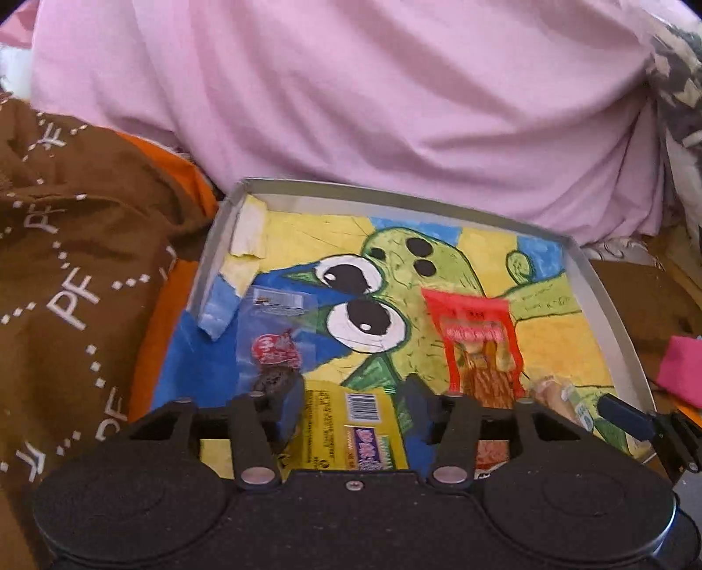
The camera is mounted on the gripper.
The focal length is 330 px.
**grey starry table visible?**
no

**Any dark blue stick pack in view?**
no

